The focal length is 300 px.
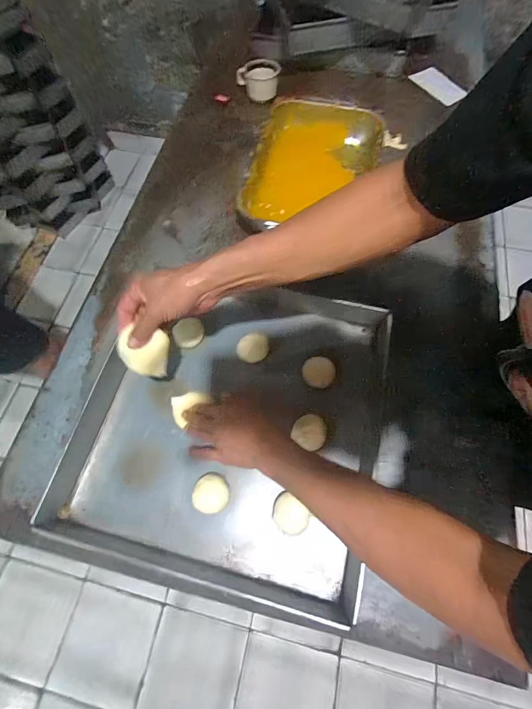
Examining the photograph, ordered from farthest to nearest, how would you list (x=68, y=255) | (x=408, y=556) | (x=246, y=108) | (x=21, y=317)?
(x=68, y=255) → (x=21, y=317) → (x=246, y=108) → (x=408, y=556)

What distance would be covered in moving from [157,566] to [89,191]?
187.3cm

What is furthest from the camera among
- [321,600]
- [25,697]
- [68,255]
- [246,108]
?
[68,255]

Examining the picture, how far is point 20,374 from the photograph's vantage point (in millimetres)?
1295

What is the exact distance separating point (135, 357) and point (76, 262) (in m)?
1.49

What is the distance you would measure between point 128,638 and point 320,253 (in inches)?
51.69

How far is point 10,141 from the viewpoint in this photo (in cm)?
128.6

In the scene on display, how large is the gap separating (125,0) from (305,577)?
206.0cm

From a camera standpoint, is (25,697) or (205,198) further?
(25,697)

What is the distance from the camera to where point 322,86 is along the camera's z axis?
92.8 cm

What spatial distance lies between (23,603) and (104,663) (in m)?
0.34

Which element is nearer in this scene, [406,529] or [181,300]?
[406,529]

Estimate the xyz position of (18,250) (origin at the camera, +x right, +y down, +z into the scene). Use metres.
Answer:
(-1.302, -0.548, 1.591)

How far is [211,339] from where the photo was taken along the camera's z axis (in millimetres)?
564

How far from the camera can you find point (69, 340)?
23.14 inches

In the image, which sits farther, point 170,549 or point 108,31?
point 108,31

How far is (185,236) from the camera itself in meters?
0.67

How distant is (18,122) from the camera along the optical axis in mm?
1237

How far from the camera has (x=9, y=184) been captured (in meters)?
1.42

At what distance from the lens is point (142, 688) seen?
3.035 feet

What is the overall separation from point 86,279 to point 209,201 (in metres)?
1.15

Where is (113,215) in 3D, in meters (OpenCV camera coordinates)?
(-0.853, -0.775, 1.688)

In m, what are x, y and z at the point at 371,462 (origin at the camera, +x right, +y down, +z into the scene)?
(0.172, 0.175, 0.492)
